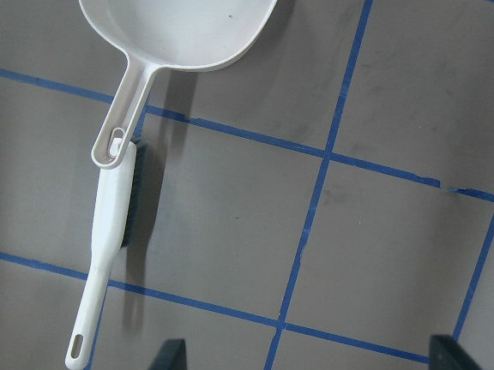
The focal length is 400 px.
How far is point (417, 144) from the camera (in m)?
0.52
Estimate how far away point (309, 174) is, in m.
0.52
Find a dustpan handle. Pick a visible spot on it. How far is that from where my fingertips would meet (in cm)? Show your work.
Where the fingertips would meet: pixel (305, 345), depth ≈ 16.0 cm
Dustpan handle: pixel (130, 97), depth ≈ 43.9 cm
Ahead = object depth - fingertip depth = 43.9 - 16.0 = 27.9 cm
Right of the fingertips ≈ -17.2 cm
Down from the fingertips ≈ -17.4 cm
Total distance = √(ahead² + right² + down²) = √(27.9² + (-17.2)² + (-17.4)²) = 37.1 cm
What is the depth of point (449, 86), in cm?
50.5
